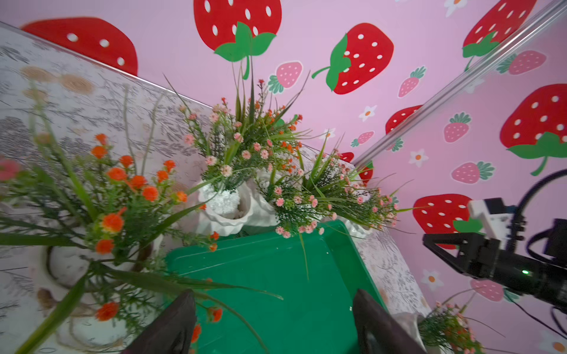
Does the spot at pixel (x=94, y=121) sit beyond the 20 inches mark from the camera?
no
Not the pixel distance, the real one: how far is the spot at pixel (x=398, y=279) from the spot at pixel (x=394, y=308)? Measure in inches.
4.0 inches
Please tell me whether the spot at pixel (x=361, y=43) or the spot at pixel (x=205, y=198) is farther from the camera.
the spot at pixel (x=361, y=43)
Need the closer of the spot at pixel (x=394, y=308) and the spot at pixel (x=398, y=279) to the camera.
the spot at pixel (x=394, y=308)
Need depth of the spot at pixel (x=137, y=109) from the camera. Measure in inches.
13.7 inches
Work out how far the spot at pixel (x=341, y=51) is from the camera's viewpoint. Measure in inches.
19.1 inches
